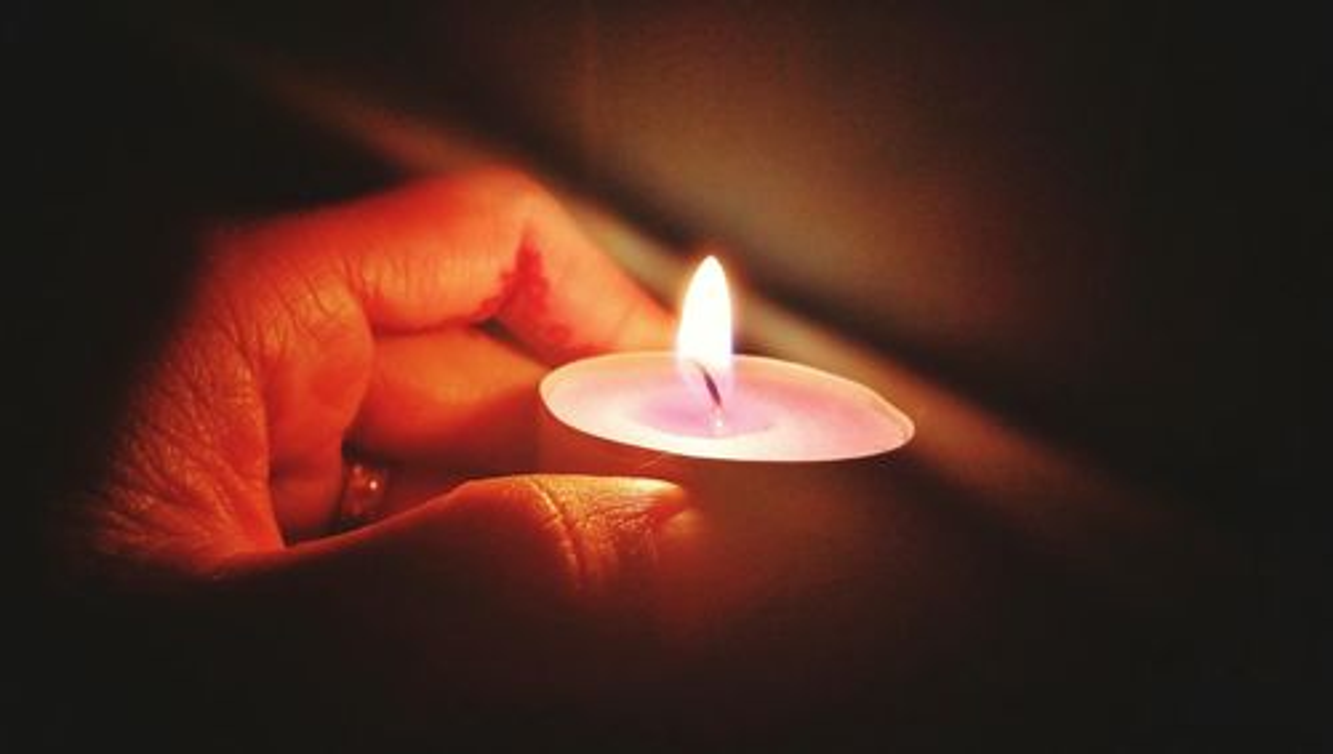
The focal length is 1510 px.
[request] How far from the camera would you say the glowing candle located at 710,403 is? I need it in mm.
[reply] 158
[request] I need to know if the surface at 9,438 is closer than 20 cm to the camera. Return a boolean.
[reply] true
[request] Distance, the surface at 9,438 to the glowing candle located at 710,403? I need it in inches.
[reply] 2.7
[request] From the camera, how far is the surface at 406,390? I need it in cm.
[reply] 17.4
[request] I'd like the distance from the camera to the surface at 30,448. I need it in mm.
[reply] 135
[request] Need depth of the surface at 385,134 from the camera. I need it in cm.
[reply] 18.4
